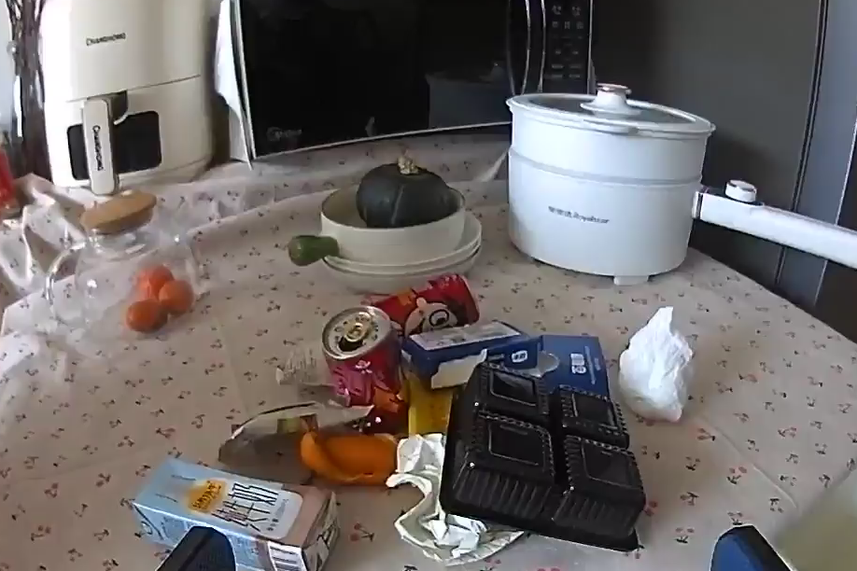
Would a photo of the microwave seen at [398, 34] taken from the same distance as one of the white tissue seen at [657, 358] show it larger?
yes

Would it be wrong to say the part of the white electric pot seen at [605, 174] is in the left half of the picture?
yes

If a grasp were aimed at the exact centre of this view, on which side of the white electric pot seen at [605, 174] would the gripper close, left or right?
left

